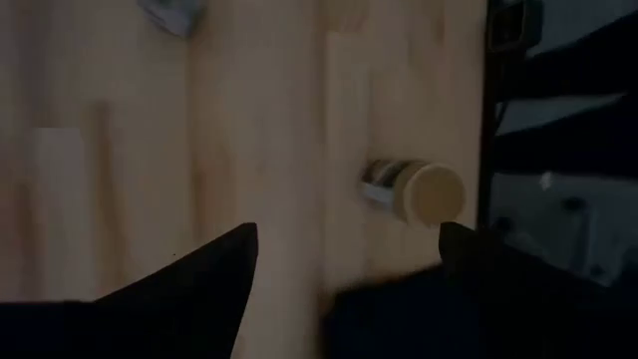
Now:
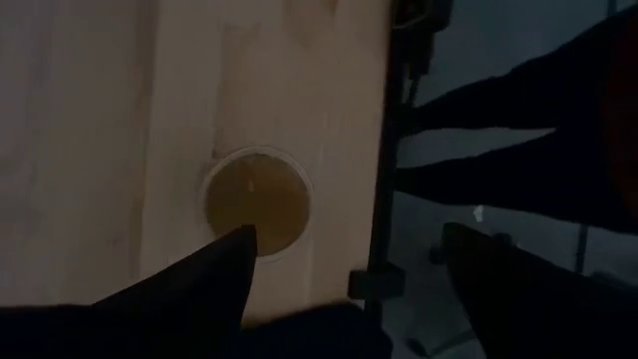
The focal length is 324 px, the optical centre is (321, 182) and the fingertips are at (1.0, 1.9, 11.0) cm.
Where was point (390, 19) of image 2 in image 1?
[485, 43]
